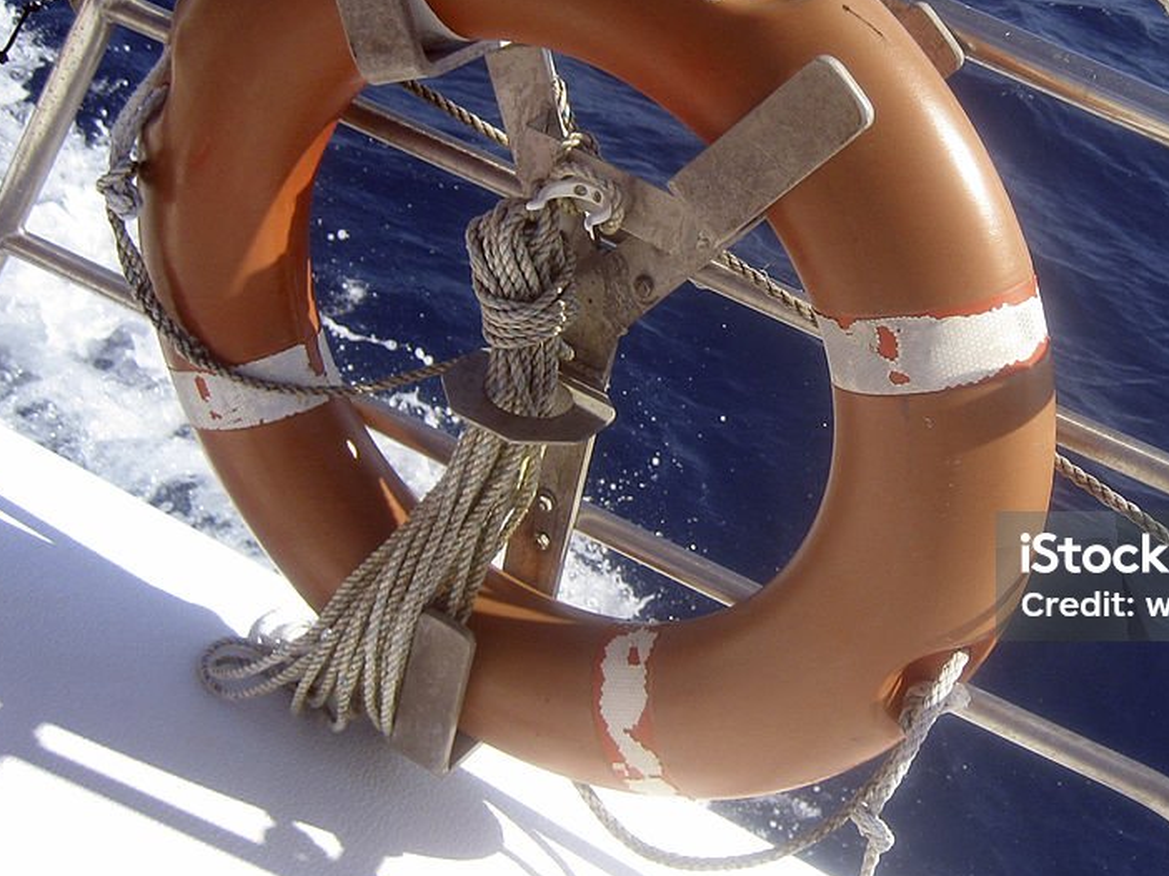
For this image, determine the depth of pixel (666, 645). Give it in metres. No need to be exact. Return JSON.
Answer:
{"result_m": 1.70}
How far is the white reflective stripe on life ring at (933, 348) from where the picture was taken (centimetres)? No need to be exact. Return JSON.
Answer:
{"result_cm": 155}
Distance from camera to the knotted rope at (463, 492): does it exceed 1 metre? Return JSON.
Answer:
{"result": true}
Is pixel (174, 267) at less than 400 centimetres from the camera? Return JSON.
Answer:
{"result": true}
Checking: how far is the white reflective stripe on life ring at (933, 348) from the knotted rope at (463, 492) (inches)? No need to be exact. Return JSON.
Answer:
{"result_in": 15}
